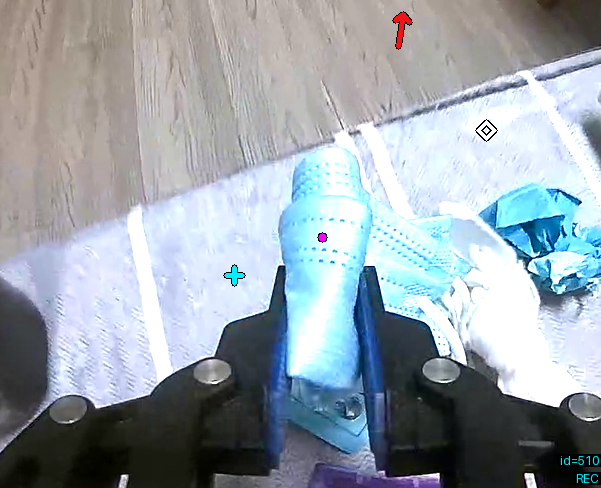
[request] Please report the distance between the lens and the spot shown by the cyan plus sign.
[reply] 217 mm.
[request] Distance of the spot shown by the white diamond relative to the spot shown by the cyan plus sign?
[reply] 158 mm.
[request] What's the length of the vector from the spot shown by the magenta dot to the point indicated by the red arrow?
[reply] 599 mm.
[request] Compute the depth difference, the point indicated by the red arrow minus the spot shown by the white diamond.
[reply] 360 mm.
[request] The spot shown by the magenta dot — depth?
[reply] 121 mm.
